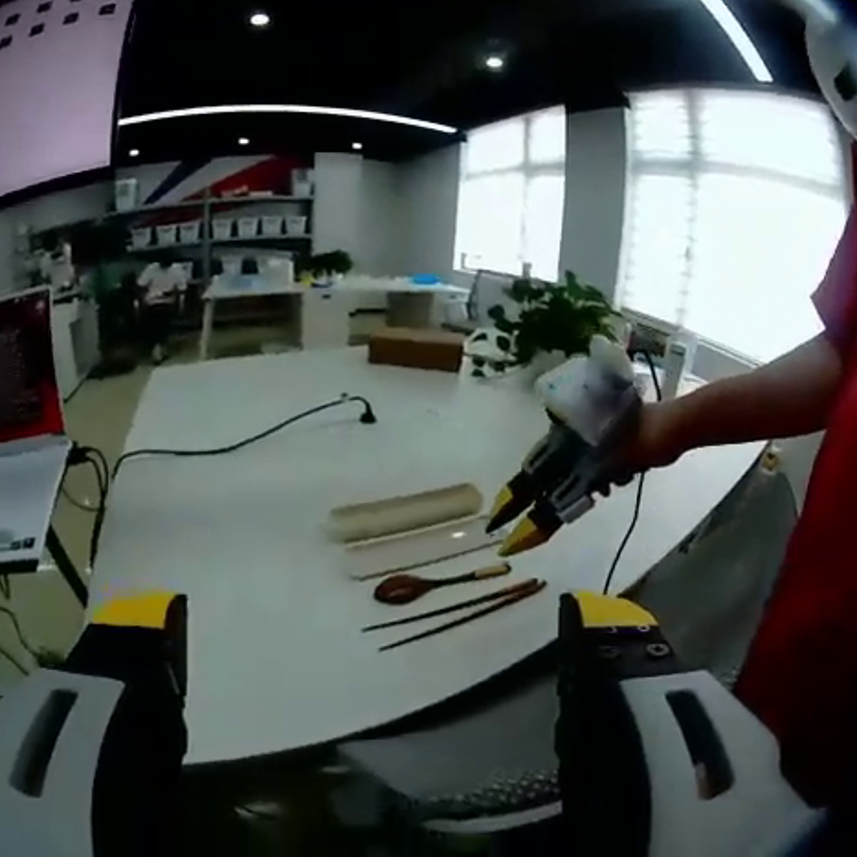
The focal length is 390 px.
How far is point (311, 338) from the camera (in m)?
3.274
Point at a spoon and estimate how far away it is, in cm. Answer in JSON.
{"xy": [399, 589], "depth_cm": 43.3}
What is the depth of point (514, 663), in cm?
34.4
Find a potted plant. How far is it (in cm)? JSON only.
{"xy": [555, 325], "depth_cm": 108.2}
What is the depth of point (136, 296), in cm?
377.0
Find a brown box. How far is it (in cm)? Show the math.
Location: (408, 347)
Edges: (369, 342), (462, 353)
Span in the image = √((462 - 369)² + (353 - 342)²) = 94 px
Physical span ≈ 29.6 cm
Distance from the camera = focal length · physical span / span in the image = 390 · 29.6 / 94 = 122.8 cm
